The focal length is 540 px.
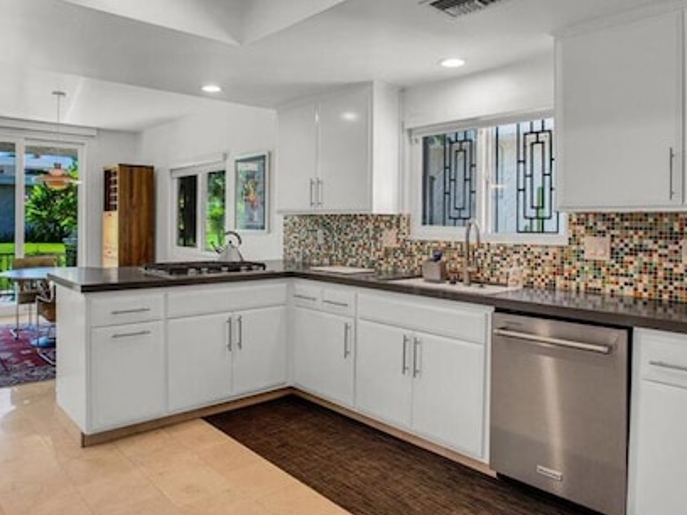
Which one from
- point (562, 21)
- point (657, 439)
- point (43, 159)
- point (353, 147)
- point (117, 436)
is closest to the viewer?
point (657, 439)

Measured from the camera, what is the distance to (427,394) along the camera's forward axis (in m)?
3.01

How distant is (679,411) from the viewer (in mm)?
2136

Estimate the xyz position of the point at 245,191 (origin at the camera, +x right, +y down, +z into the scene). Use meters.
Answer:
(-1.03, -0.69, 5.60)

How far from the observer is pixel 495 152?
3.50 m

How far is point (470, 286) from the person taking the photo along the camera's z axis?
10.4ft

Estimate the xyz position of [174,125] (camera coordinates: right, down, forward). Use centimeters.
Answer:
(-221, -172, 692)

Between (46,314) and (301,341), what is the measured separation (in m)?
2.57

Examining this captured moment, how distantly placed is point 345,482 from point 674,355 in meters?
1.56

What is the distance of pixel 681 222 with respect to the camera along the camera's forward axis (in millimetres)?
2638

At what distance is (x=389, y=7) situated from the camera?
246 cm

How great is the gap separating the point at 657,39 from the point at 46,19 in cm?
284

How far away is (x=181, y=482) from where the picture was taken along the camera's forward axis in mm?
2662

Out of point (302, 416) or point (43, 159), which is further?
point (43, 159)

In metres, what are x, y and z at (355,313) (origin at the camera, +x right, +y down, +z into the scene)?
(0.07, 0.35, 3.42)

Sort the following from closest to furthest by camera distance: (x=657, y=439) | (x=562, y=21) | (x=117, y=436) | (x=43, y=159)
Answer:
(x=657, y=439) < (x=562, y=21) < (x=117, y=436) < (x=43, y=159)

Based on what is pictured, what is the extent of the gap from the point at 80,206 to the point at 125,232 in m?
0.98

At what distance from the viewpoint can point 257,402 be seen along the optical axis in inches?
150

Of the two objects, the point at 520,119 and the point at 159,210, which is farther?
the point at 159,210

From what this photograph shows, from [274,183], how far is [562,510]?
362cm

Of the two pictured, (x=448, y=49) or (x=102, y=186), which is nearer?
(x=448, y=49)

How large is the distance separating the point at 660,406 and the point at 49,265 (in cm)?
601

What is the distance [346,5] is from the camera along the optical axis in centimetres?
245
